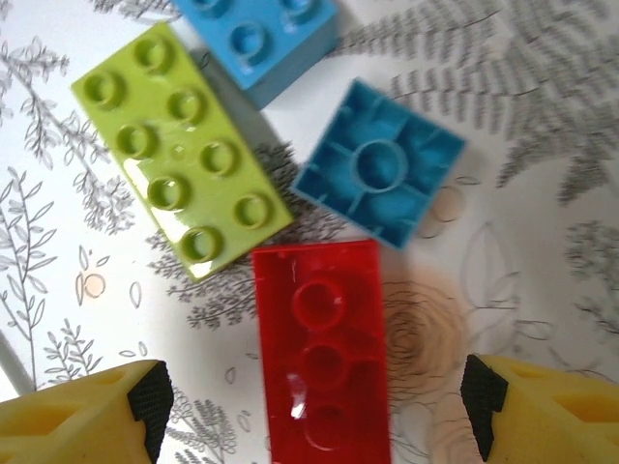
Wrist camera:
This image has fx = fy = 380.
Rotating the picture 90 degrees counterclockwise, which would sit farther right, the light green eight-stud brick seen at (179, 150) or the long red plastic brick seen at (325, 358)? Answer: the long red plastic brick
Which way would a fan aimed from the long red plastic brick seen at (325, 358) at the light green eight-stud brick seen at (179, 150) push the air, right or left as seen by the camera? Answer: left
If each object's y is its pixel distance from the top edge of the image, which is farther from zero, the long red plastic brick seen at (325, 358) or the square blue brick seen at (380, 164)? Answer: the long red plastic brick
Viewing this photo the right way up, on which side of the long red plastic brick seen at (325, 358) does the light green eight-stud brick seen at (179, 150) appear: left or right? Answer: left
